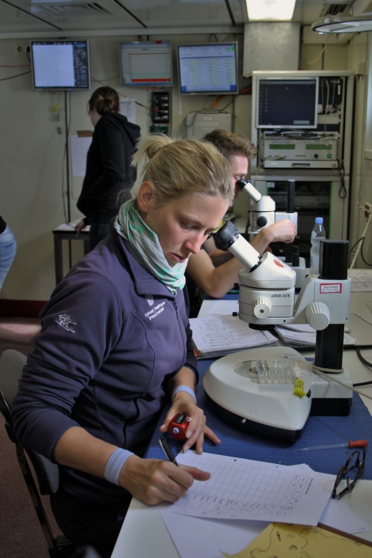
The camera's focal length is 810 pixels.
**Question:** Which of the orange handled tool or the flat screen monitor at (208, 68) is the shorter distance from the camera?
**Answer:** The orange handled tool, it seems.

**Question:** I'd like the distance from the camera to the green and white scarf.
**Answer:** 5.8 ft from the camera.

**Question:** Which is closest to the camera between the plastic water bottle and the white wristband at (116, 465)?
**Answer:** Pretty sure it's the white wristband.

